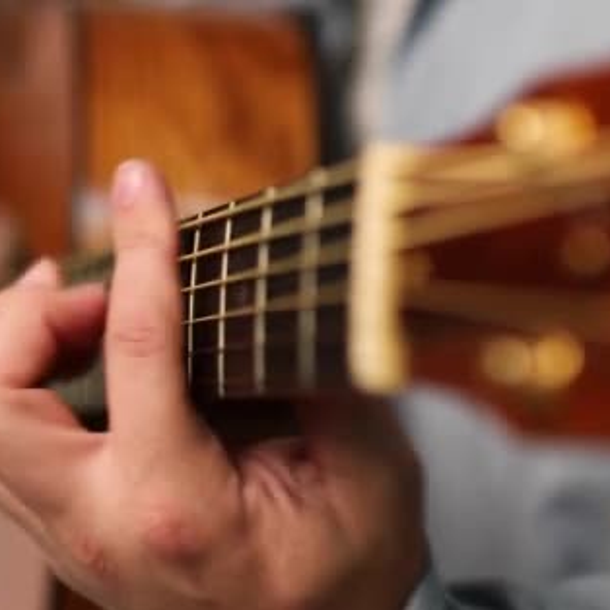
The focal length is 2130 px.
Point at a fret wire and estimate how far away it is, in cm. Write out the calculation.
Location: (309, 290)
Opposite edges: (305, 385), (315, 193)
Size in the image = sqrt((315 - 305)^2 + (385 - 193)^2) = 192 px
Actual size ≈ 4.2 cm
Distance = focal length * actual size / size in the image = 2130 * 4.2 / 192 = 46.6 cm
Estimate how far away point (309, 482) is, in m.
0.532
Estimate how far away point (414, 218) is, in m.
0.442
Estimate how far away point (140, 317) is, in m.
0.508
